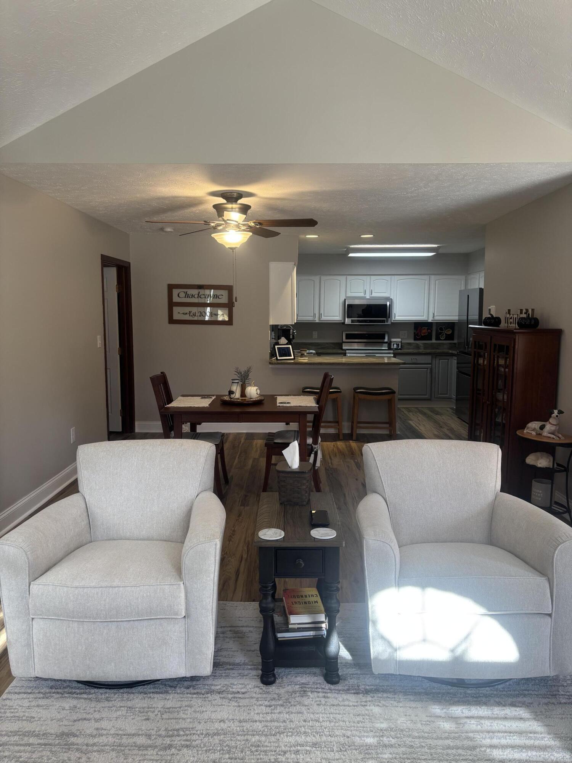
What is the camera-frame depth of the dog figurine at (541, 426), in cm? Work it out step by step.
Edge pixels: (524, 428), (558, 428)
Physical size across the view: about 24.7 cm
Size in pixels = 558 - 524 = 34 px
Focal length: about 570 px
Distance = focal length * physical size / size in pixels = 570 * 24.7 / 34 = 414.1 cm
